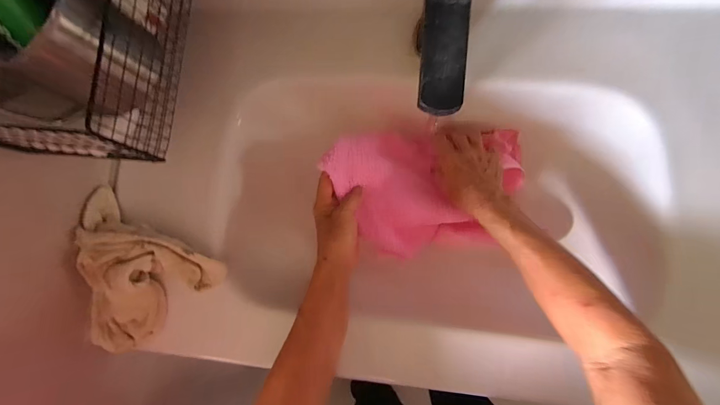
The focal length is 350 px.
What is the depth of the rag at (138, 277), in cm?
40.9
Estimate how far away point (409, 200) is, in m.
0.41
